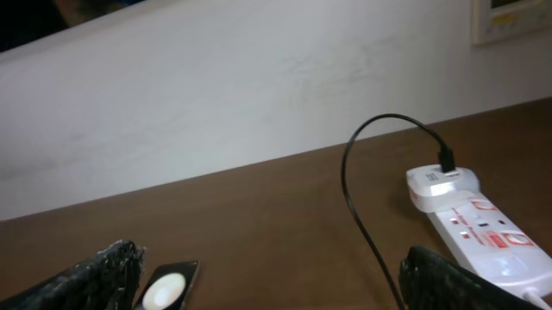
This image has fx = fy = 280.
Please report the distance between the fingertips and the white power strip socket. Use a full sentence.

The white power strip socket is located 10.8 inches from the end effector's fingertips.

